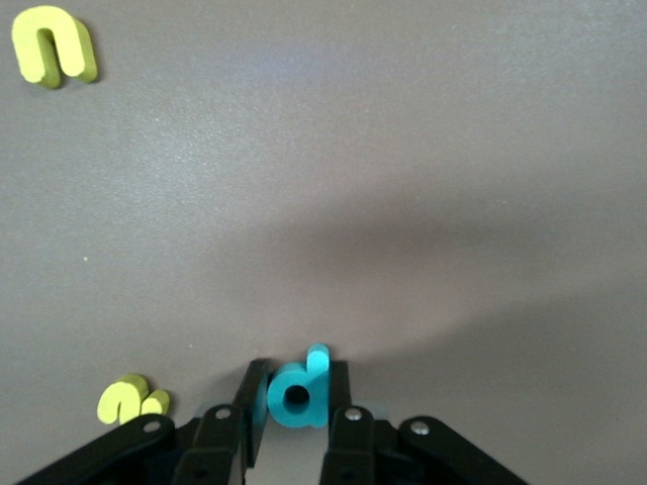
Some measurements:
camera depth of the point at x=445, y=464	9cm
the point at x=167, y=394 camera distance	16cm
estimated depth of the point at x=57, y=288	15cm
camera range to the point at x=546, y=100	14cm
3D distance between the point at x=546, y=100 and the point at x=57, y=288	20cm
